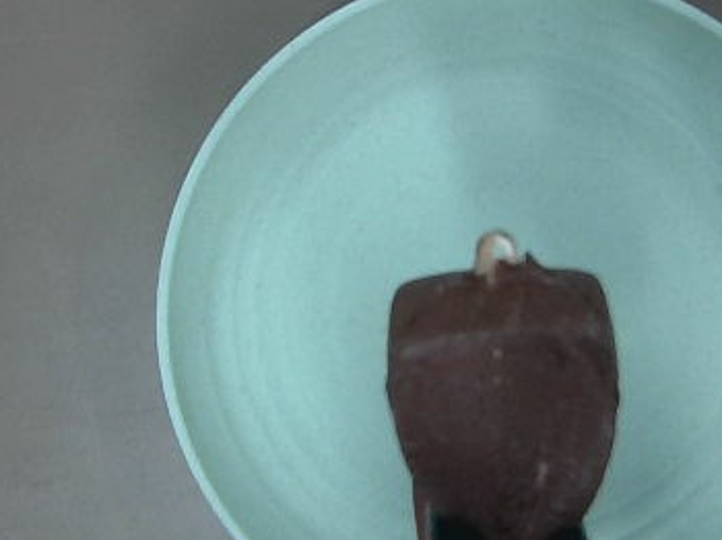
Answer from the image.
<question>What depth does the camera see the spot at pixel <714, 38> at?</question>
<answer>approximately 246 mm</answer>
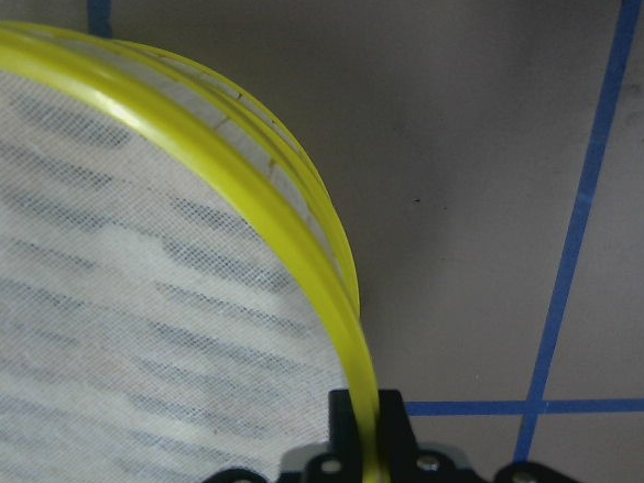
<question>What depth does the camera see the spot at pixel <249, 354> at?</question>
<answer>approximately 166 mm</answer>
